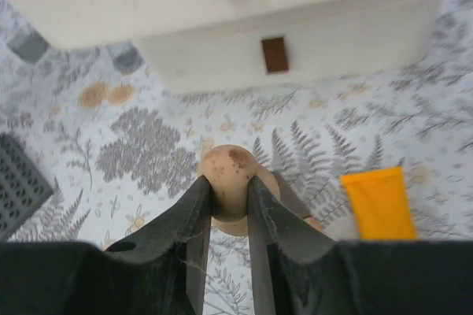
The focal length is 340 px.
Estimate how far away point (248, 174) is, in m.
0.138
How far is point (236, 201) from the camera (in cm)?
13.9
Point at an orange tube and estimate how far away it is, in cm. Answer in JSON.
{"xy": [374, 188], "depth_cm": 25.5}
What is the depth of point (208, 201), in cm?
13.2
